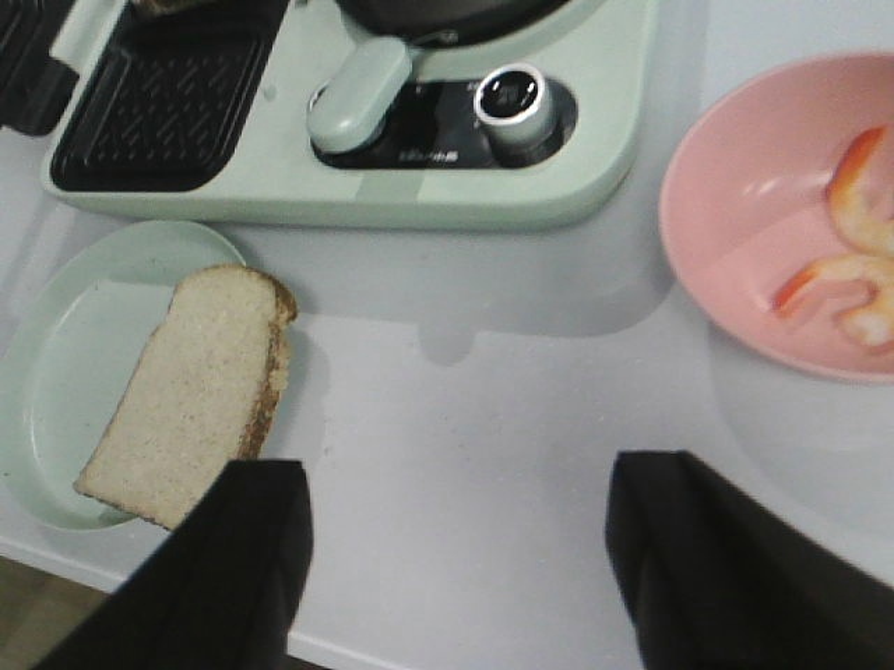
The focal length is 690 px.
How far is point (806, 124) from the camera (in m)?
0.281
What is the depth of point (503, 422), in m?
0.318
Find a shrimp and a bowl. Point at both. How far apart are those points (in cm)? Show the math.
Shrimp: pixel (861, 229), depth ≈ 28.1 cm
Bowl: pixel (746, 219), depth ≈ 29.3 cm
Offset in the image plane ≈ 4.1 cm
Depth offset = 29.3 − 28.1 = 1.2 cm
Straight-line distance = √(offset in the image plane² + depth offset²) = √(4.1² + 1.2²) = 4.3 cm
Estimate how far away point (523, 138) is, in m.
0.289
